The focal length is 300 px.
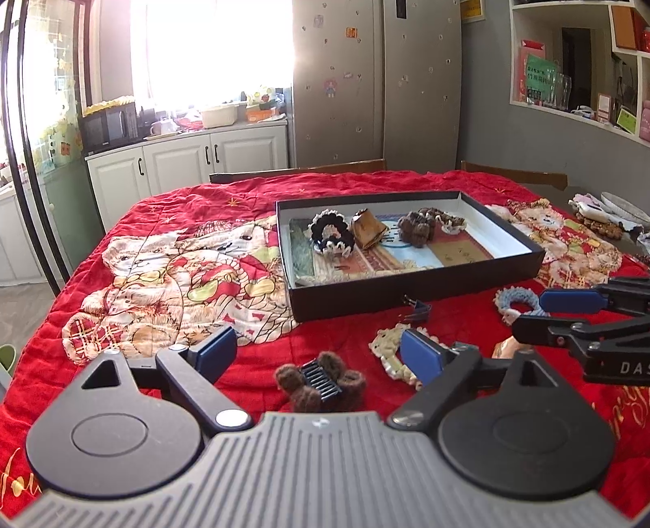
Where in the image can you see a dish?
[622,203]

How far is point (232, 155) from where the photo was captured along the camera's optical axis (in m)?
1.68

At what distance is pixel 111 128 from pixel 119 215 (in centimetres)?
59.3

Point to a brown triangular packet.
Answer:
(368, 234)

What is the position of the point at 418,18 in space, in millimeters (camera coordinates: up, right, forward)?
(1206, 488, 1105)

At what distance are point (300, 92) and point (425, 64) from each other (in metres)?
0.66

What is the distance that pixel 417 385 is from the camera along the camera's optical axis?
201 mm

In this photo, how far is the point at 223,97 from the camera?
6.046 ft

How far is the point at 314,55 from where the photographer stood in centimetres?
116.3

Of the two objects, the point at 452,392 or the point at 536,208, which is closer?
the point at 452,392

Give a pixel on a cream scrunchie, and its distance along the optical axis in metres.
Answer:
(390,349), 0.230 metres

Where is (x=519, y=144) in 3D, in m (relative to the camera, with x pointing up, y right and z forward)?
(0.527, 0.919, 1.112)

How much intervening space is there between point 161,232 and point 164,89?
6.490ft

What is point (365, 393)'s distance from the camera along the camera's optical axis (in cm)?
20.8

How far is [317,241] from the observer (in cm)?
38.0

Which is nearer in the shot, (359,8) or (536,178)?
(536,178)

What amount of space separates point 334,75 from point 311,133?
0.31 meters

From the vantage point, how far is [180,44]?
160.5cm

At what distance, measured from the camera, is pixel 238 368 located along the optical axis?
229 mm

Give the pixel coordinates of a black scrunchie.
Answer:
[331,234]

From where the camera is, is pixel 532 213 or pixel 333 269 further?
pixel 532 213

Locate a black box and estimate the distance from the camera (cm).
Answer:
(406, 284), 27.8 cm
